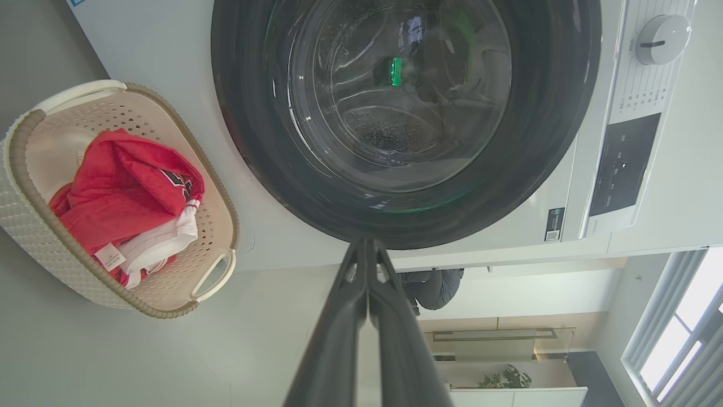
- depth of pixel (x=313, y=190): 17.7 in.
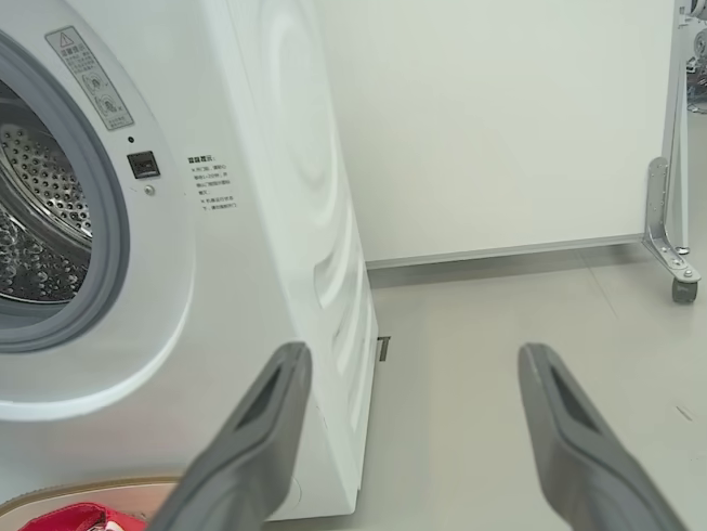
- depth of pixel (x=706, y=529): 20.5 in.
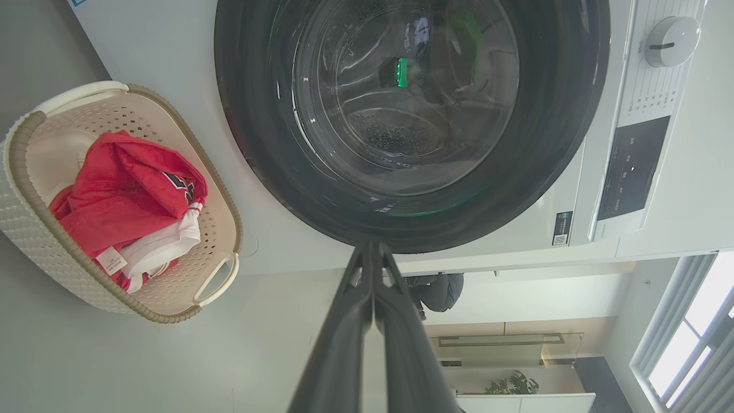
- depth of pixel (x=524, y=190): 15.5 in.
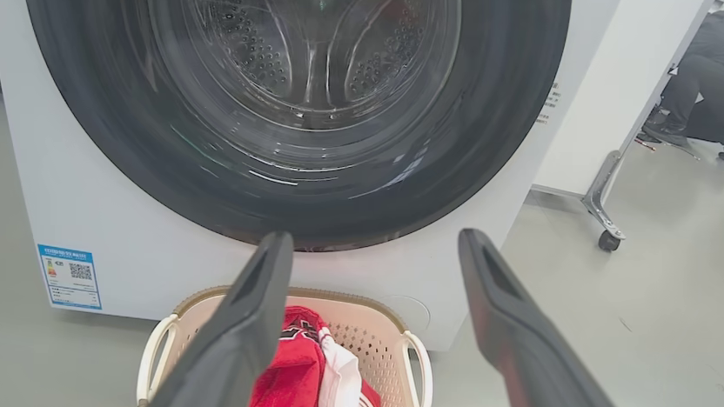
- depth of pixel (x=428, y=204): 18.0 in.
